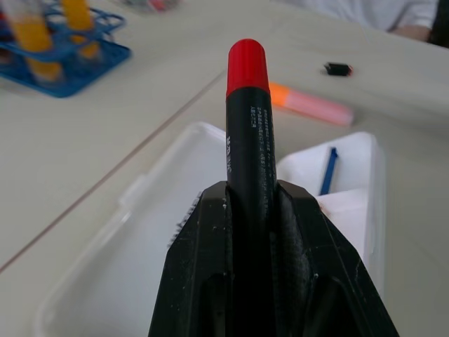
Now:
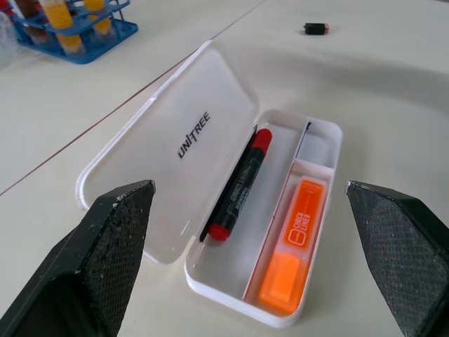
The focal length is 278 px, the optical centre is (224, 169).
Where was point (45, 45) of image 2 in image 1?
[8, 69]
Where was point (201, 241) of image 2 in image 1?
out of view
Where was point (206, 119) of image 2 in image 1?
hidden
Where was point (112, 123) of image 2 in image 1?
[110, 189]
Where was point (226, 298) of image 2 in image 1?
out of view
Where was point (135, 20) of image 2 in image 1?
[128, 43]
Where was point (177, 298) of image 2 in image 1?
out of view
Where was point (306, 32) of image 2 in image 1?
[328, 72]
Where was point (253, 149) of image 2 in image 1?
hidden
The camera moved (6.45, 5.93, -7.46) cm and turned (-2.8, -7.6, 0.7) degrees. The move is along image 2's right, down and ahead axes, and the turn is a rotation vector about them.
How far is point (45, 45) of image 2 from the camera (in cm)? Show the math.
In image 1: (8, 69)
Lens distortion: too large to triangulate
Estimated depth ≈ 41.7 cm
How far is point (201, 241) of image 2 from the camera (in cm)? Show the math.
In image 1: out of view, so can't triangulate
Estimated depth ≈ 21.3 cm
